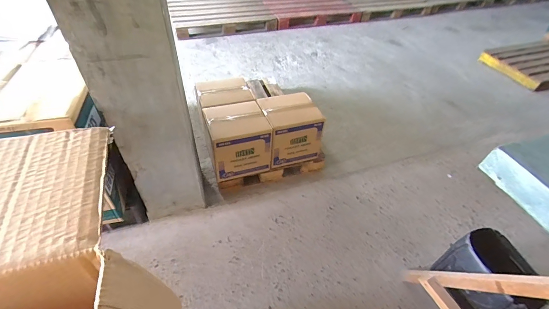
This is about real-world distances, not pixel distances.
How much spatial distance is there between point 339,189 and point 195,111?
3.839 feet

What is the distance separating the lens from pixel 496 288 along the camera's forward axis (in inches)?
35.12

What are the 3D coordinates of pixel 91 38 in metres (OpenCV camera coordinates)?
(-0.531, -0.336, 0.810)

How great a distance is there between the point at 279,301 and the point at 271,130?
791mm

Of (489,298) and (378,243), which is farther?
(378,243)

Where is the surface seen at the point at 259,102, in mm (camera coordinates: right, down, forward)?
(-82, -290, 1565)

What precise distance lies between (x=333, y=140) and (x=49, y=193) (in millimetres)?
1966

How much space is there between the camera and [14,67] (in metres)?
1.110

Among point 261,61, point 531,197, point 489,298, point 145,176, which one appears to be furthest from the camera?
point 261,61

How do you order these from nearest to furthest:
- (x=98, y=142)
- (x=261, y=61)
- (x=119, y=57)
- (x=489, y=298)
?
(x=98, y=142)
(x=119, y=57)
(x=489, y=298)
(x=261, y=61)

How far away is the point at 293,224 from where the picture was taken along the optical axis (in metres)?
1.501

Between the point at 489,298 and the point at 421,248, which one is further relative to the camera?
the point at 421,248

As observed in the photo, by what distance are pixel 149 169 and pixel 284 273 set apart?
0.781m

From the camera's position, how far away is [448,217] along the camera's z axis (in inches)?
62.27

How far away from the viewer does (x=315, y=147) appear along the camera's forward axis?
63.28 inches

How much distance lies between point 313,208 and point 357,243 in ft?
0.985

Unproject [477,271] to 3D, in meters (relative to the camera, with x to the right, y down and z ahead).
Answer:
(0.757, 0.434, 1.038)

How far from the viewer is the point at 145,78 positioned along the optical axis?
3.104 feet

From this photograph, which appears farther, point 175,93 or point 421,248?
point 421,248

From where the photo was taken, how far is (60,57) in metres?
1.197

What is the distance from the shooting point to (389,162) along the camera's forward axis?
182.7cm

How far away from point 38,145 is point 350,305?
1322 millimetres

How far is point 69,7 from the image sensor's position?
74.6cm
